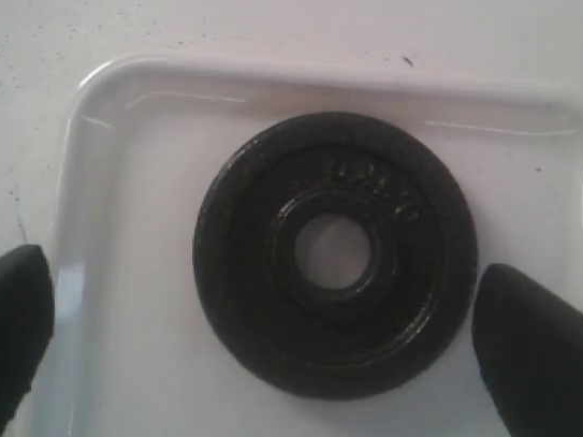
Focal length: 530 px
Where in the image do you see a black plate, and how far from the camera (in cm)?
(239, 271), 16 cm
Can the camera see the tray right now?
yes
